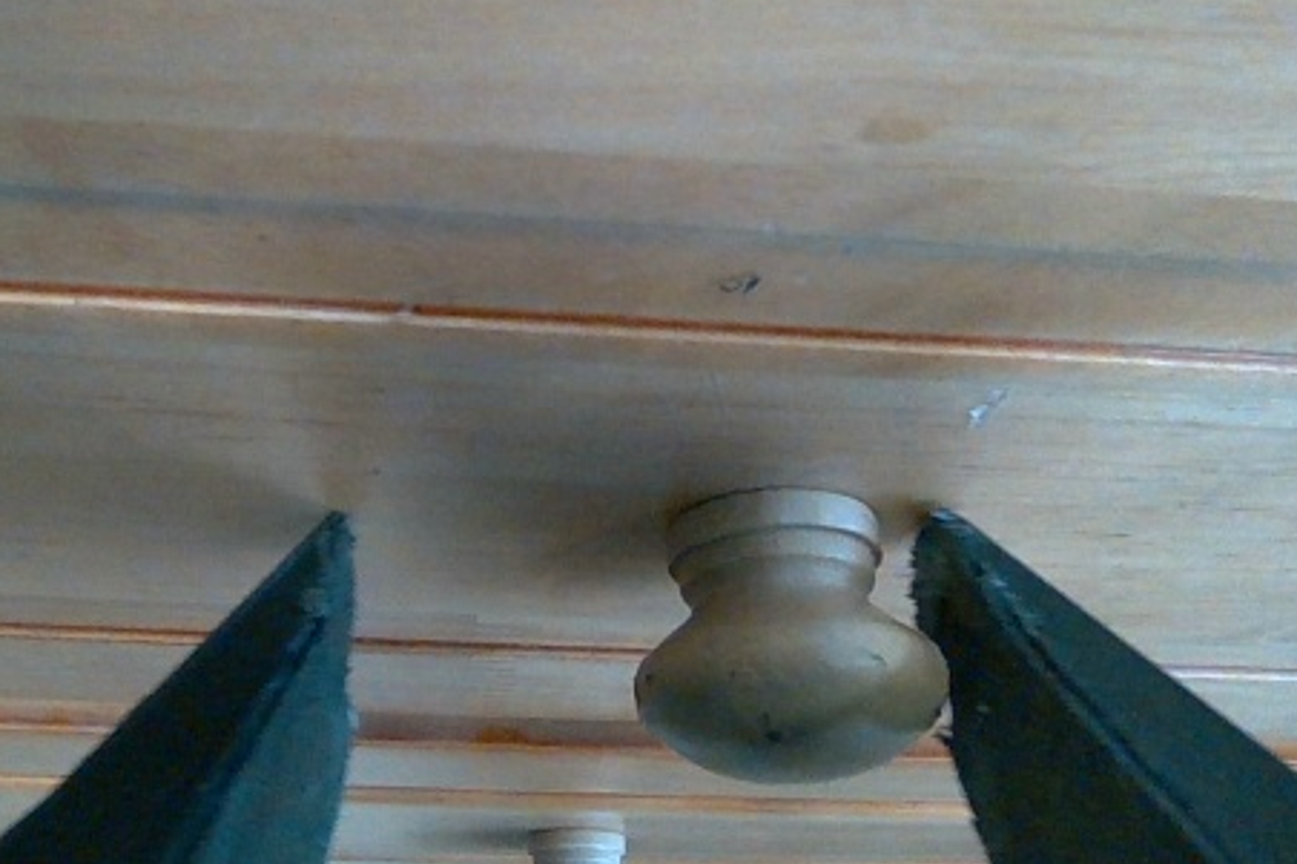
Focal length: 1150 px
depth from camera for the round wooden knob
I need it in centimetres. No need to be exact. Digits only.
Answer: 9
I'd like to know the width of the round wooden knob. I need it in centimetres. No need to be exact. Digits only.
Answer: 2
